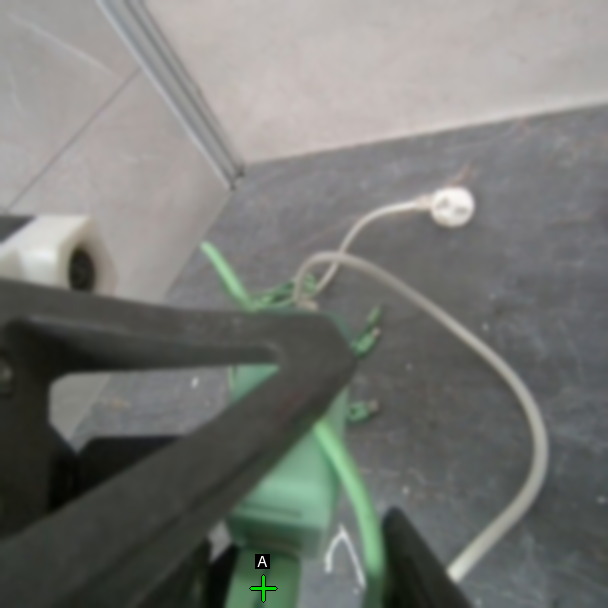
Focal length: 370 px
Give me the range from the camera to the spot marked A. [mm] 77 millimeters
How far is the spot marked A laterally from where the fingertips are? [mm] Left: 5 millimeters
